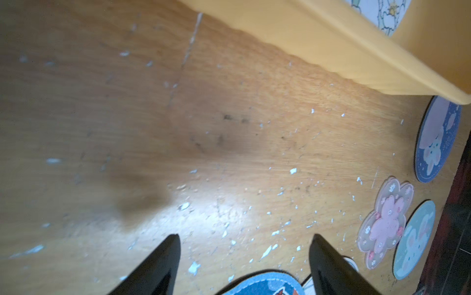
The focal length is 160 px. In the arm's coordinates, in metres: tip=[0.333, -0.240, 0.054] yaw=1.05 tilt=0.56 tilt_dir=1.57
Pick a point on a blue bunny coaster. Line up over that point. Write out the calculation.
Blue bunny coaster: at (272, 283)
Where the gripper would land: (212, 205)
Offset right in the picture ≈ 0.063 m
Offset up in the picture ≈ -0.100 m
Picture right, in the arm's axes = (cos(yaw), sin(yaw)) = (cos(1.05), sin(1.05)) = (0.498, 0.867)
Picture up, in the arm's axes = (-sin(yaw), cos(yaw)) = (-0.867, 0.498)
Move = offset right × picture right + offset up × picture up = 0.063 × (0.498, 0.867) + (-0.100) × (-0.867, 0.498) = (0.118, 0.005) m
Goal = tip + move = (0.333, -0.240) + (0.118, 0.005) = (0.451, -0.235) m
Distance to move = √(0.118² + 0.005²) = 0.118 m
Already lined up (within 0.02 m)? 0.118 ≥ 0.02, so no
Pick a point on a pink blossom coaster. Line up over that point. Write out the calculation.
Pink blossom coaster: at (381, 229)
Where the gripper would land: (212, 205)
Offset right in the picture ≈ 0.291 m
Offset up in the picture ≈ -0.115 m
Picture right, in the arm's axes = (cos(yaw), sin(yaw)) = (cos(1.05), sin(1.05)) = (0.498, 0.867)
Picture up, in the arm's axes = (-sin(yaw), cos(yaw)) = (-0.867, 0.498)
Move = offset right × picture right + offset up × picture up = 0.291 × (0.498, 0.867) + (-0.115) × (-0.867, 0.498) = (0.245, 0.195) m
Goal = tip + move = (0.333, -0.240) + (0.245, 0.195) = (0.578, -0.045) m
Distance to move = √(0.245² + 0.195²) = 0.313 m
Already lined up (within 0.02 m)? 0.313 ≥ 0.02, so no
